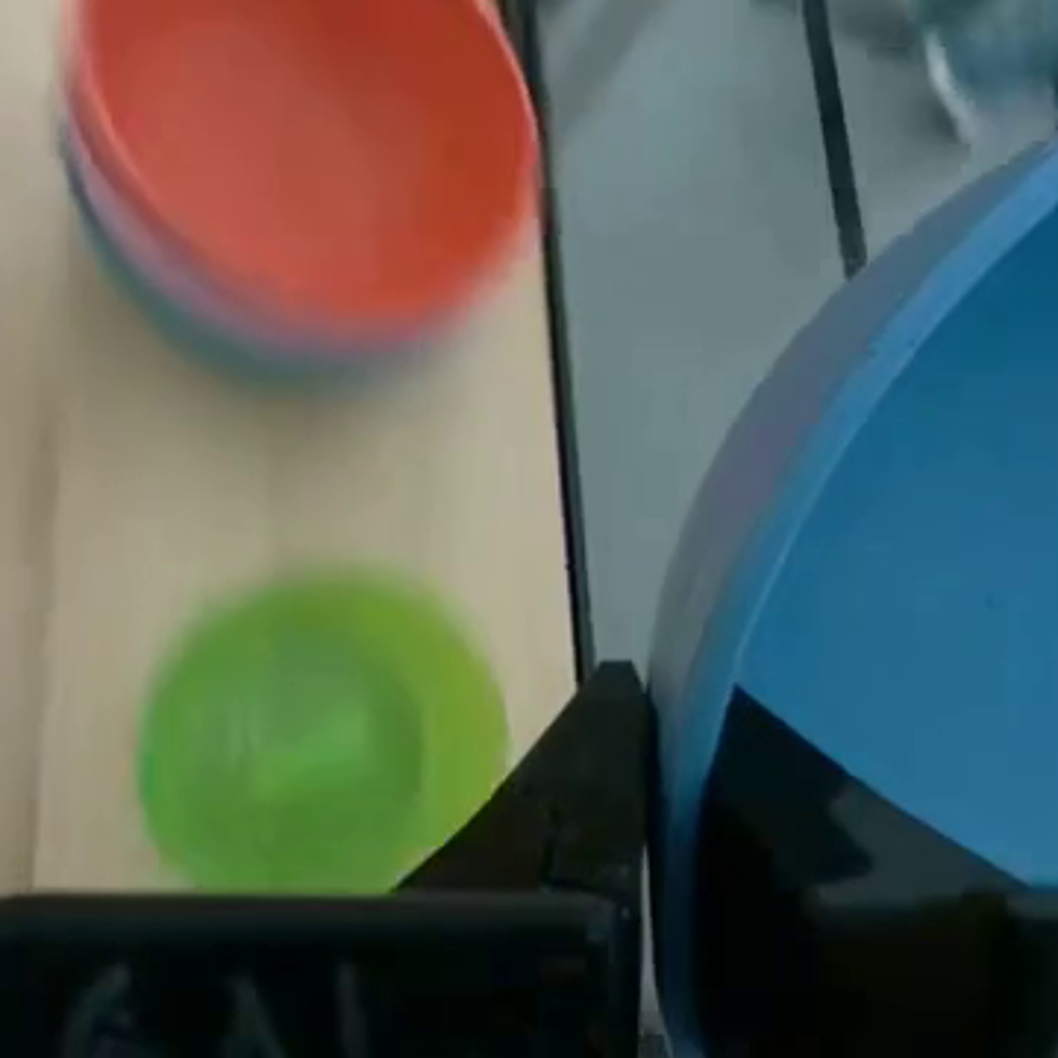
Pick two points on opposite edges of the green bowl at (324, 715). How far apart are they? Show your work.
Physical size: about 12.2 cm
Edge pixels: (142, 733), (504, 733)
Size in pixels = 504 - 142 = 362 px
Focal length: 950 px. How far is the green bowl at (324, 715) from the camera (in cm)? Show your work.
Depth = focal length * physical size / size in pixels = 950 * 12.2 / 362 = 32.0 cm
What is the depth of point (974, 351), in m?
0.12
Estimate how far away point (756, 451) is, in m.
0.09
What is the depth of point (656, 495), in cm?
154.1
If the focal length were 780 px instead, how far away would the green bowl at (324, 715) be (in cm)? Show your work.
Depth = focal length * physical size / size in pixels = 780 * 12.2 / 362 = 26.3 cm
